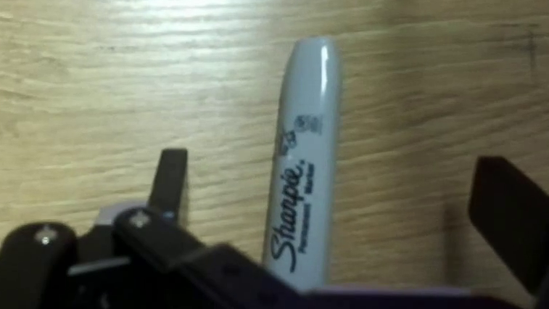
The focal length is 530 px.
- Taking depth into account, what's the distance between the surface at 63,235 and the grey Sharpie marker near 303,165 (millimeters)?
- 78 mm or so.
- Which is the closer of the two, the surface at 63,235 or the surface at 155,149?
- It looks like the surface at 63,235 is nearer.
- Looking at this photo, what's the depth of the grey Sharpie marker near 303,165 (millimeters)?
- About 163 mm from the camera.
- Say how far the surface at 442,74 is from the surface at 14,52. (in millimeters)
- Close to 142 mm.
